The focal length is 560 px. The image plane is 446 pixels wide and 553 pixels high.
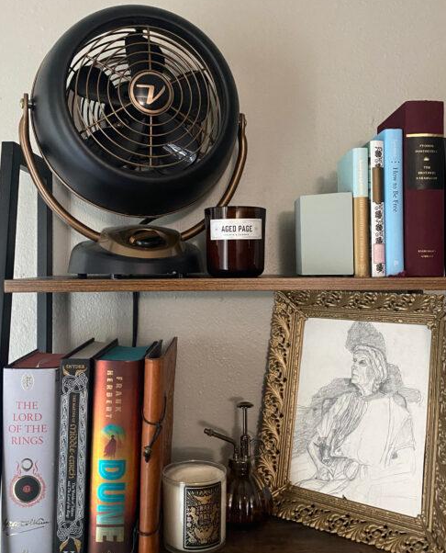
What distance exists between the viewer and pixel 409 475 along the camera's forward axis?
828 millimetres

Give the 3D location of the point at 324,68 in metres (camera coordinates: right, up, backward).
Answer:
(0.18, 0.38, -1.00)

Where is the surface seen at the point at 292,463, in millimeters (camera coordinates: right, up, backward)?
(115, -309, -919)

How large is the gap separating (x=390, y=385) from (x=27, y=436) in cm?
54

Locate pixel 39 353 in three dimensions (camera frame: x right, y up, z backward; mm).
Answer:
(-297, -124, -906)

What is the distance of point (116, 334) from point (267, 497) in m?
0.39

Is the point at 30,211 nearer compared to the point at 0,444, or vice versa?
the point at 0,444

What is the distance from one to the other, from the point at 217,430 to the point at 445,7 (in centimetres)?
87

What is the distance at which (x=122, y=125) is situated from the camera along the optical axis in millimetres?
818

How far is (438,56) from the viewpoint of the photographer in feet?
3.28

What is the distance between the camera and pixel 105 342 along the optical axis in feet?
3.24

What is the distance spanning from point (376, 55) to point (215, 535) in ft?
2.79

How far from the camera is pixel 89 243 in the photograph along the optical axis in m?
0.86

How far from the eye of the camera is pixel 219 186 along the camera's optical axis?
1.00m

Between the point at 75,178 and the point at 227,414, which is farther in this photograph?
the point at 227,414

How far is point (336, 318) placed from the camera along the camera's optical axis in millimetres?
915

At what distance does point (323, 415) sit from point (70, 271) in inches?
18.3

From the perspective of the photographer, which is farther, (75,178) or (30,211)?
(30,211)

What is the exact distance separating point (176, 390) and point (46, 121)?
517 mm

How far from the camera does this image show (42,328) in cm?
97

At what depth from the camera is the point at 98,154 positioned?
808 millimetres
